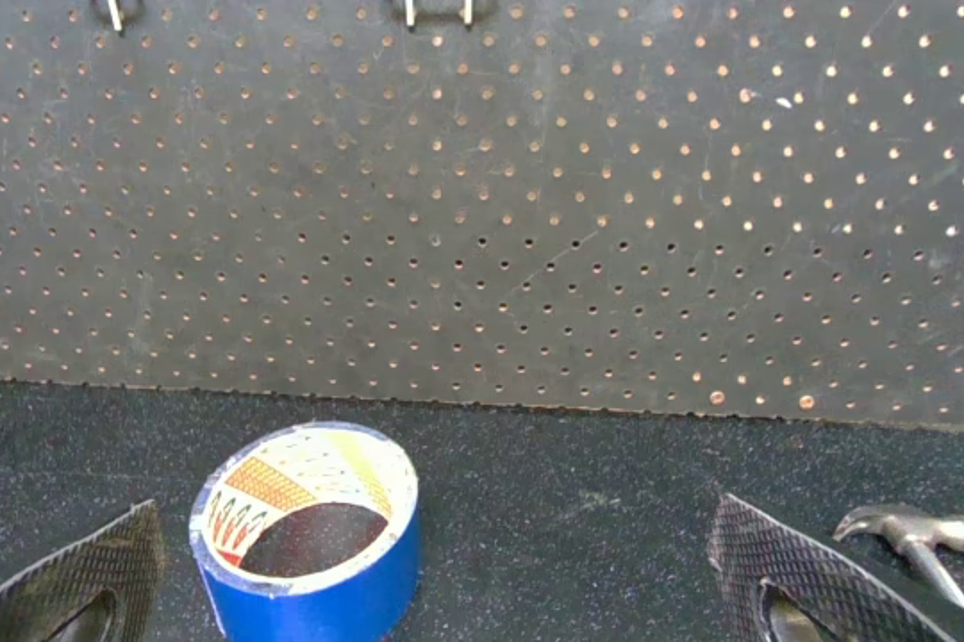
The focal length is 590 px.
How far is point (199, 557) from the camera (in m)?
0.215
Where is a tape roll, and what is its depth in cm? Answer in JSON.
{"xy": [304, 514], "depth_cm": 29.0}
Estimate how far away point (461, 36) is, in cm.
28.7
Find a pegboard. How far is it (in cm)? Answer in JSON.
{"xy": [638, 205], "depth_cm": 30.8}
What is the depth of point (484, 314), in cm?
33.9
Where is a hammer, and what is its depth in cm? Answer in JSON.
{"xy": [914, 532], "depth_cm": 25.6}
